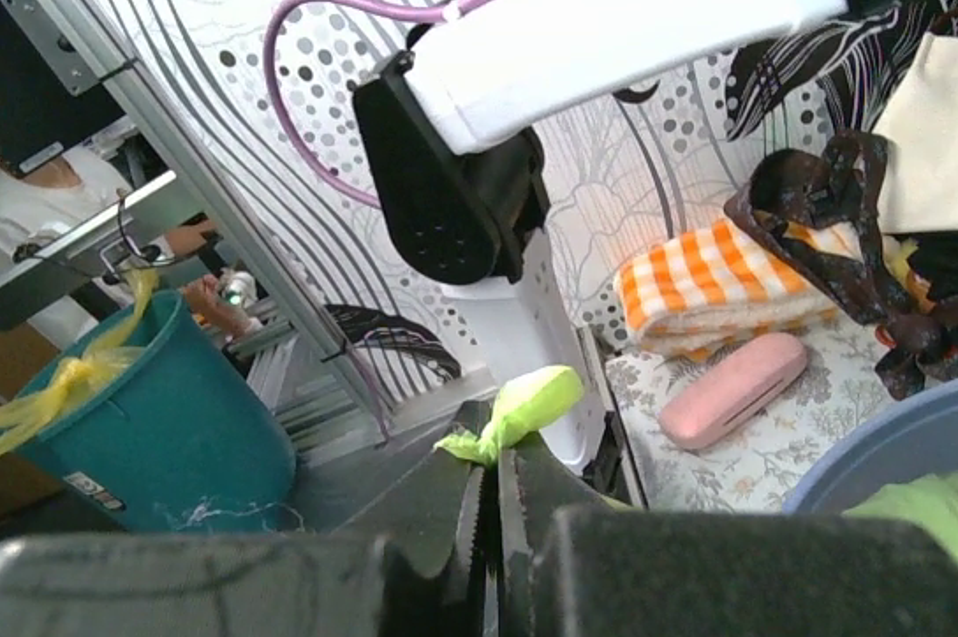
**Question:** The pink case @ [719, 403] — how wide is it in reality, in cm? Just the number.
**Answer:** 6

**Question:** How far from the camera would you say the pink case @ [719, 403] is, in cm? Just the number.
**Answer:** 67

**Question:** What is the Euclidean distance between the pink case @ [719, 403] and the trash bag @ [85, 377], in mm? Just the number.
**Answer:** 679

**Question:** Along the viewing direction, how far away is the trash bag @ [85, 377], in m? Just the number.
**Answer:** 0.75

